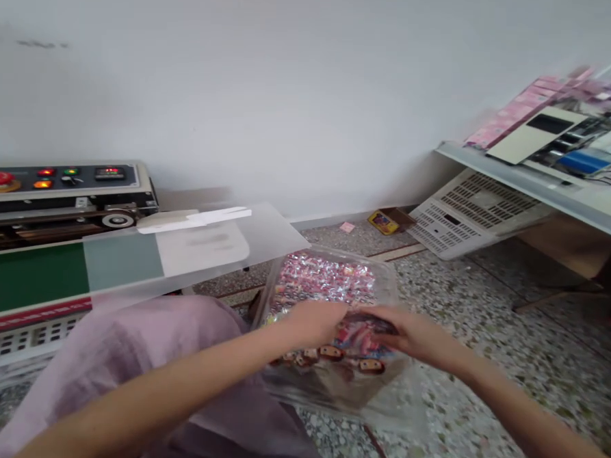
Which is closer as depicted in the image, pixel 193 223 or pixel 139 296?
pixel 139 296

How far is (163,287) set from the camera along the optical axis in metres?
0.319

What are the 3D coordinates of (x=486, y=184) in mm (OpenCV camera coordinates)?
(855, -287, 1190)

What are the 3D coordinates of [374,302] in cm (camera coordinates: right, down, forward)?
(18.3, 26.6, 62.1)

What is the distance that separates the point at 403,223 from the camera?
4.965ft

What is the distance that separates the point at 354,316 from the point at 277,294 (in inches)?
9.74

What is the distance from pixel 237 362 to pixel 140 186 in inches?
16.84

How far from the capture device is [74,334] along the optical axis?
0.244m

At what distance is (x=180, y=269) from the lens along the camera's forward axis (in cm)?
34.5

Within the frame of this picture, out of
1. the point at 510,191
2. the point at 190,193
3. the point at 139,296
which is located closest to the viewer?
the point at 139,296

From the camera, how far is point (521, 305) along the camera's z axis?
1453mm

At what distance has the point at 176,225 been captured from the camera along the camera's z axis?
412 mm

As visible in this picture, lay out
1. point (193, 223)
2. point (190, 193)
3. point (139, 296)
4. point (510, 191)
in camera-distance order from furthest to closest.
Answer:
point (510, 191), point (190, 193), point (193, 223), point (139, 296)

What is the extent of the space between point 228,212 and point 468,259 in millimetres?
1694

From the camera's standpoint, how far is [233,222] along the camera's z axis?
0.458 meters

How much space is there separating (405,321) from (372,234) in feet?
3.689

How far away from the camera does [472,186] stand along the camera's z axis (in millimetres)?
1241

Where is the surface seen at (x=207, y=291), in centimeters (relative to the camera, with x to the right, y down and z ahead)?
(-39.3, 33.5, 80.0)

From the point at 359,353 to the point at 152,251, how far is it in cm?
45.3

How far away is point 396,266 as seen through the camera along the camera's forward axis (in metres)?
1.276

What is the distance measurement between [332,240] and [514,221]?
837mm

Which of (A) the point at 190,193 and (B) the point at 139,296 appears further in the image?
(A) the point at 190,193
